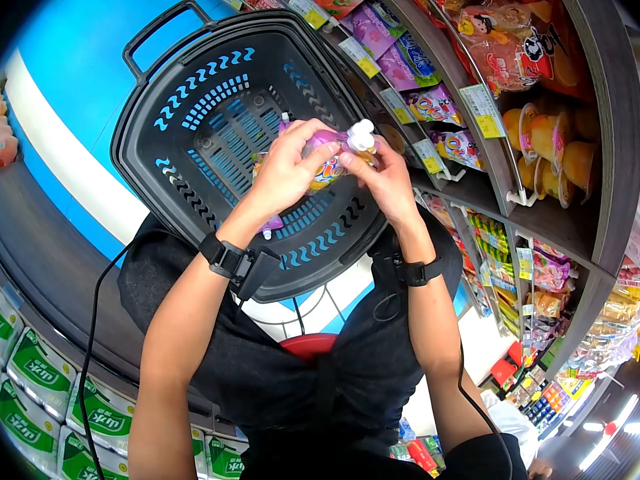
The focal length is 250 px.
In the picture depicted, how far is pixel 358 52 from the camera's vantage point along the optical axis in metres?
0.33

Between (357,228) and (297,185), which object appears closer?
(297,185)

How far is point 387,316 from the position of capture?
1.374 feet

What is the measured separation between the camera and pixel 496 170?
0.30m

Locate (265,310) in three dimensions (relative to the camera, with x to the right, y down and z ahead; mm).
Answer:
(-223, 283, 955)

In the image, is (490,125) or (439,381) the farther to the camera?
(439,381)

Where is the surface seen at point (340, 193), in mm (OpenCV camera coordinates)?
(50, -118, 610)

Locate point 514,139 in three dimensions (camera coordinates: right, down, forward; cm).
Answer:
(28.3, -15.3, 25.5)

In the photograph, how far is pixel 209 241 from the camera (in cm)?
24.4

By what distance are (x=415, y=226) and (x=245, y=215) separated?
0.675 ft

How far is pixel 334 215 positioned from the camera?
0.58 meters

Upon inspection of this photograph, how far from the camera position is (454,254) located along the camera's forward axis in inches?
14.80

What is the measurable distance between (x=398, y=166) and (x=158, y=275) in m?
0.34

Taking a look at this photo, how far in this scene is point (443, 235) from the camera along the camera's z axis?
38.8cm

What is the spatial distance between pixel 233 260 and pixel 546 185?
1.536 ft

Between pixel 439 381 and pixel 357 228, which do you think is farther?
pixel 357 228

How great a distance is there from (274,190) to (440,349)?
31.8 cm

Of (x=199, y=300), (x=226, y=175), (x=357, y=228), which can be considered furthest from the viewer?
(x=226, y=175)

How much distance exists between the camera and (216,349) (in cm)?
29.4

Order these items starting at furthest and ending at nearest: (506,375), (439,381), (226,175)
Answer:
1. (506,375)
2. (226,175)
3. (439,381)

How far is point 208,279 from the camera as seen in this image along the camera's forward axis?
244 mm

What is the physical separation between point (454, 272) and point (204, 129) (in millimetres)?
693

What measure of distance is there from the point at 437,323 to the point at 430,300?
38mm
